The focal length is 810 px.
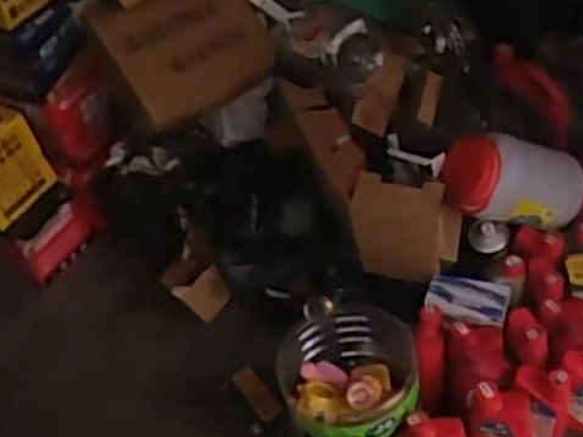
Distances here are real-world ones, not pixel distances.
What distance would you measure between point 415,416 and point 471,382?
16.7cm

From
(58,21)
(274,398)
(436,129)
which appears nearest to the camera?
(274,398)

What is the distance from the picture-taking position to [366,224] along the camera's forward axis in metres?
1.711

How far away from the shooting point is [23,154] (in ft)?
7.556

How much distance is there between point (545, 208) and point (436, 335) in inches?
16.96

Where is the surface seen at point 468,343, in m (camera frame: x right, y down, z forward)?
(0.362, 0.254, 1.606)

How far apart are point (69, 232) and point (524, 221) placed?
128.8cm

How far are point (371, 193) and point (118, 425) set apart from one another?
3.266 feet

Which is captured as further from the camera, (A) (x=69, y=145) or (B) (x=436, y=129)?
(A) (x=69, y=145)

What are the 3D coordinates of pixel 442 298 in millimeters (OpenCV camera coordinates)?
(328, 174, 1718)

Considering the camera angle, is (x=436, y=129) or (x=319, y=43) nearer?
(x=436, y=129)

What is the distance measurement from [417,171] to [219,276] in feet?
1.845

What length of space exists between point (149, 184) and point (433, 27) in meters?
0.937

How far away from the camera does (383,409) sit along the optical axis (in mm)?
1454

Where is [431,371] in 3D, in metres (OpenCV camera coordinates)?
(0.292, 0.318, 1.641)

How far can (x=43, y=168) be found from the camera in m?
2.387

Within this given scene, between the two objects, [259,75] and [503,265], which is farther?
[259,75]

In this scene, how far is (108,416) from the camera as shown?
2.178m

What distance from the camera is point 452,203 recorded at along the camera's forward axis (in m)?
1.758

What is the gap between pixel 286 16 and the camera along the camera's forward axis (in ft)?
8.220

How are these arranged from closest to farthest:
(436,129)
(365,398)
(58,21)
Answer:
1. (365,398)
2. (436,129)
3. (58,21)

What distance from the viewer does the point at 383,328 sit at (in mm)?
1746

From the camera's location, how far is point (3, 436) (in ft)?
7.101
